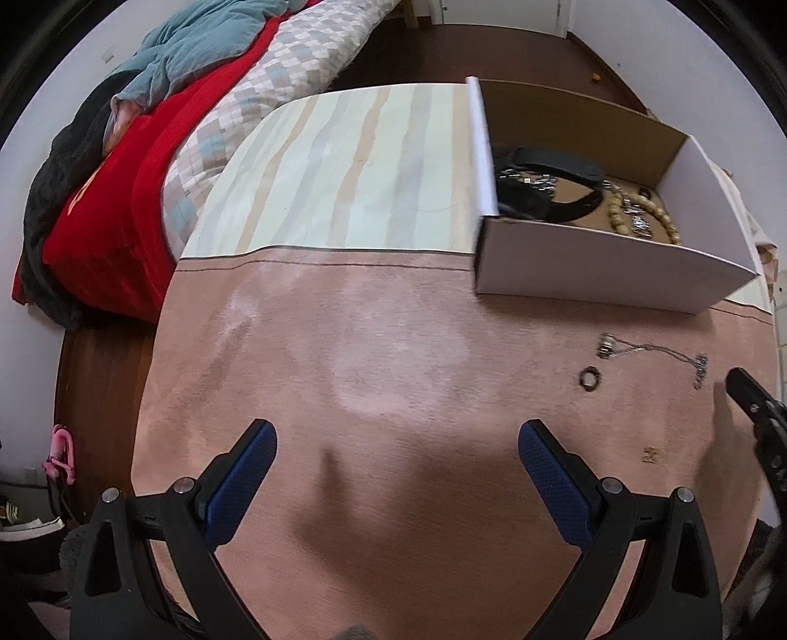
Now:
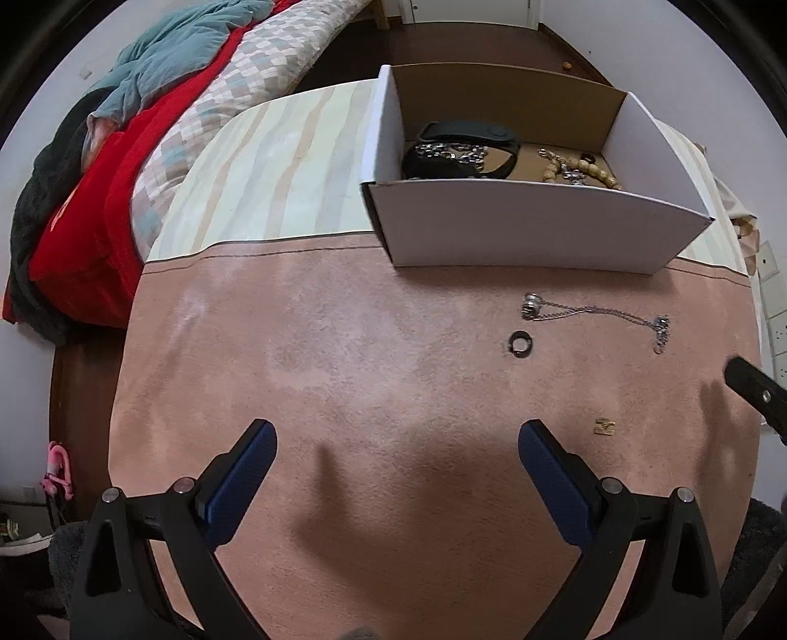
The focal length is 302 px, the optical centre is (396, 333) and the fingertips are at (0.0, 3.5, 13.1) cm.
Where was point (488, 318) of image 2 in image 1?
[563, 351]
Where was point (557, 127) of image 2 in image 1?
[621, 161]
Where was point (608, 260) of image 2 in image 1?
[666, 301]
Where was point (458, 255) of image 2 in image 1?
[542, 288]
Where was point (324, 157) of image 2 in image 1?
[390, 163]
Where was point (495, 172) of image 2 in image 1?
[572, 204]
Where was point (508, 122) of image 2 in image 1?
[578, 151]
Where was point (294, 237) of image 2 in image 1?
[362, 249]
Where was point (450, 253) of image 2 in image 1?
[535, 286]
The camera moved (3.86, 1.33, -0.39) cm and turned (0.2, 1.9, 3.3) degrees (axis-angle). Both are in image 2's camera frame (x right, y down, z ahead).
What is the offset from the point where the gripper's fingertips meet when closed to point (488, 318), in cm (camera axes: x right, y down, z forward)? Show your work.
Match in image 1: (563, 351)
Lens distortion: too large to triangulate
Depth ≈ 15.4 cm
Right of the camera ≈ 4.9 cm
Down from the camera ≈ -0.8 cm
From the fingertips = (right, down, depth) − fingertips = (4.9, -0.8, 15.4) − (0.0, 3.5, 13.1) = (4.9, -4.3, 2.3) cm
If I closed now, would that point be between the fingertips? no
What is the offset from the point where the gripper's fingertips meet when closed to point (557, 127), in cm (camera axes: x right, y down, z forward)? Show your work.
Match in image 1: (621, 161)
Lens distortion: too large to triangulate
Depth ≈ 16.2 cm
Right of the camera ≈ 12.1 cm
Down from the camera ≈ -15.4 cm
From the fingertips = (right, down, depth) − fingertips = (12.1, -15.4, 16.2) − (0.0, 3.5, 13.1) = (12.1, -18.9, 3.1) cm
If I closed now, would that point be between the fingertips? no
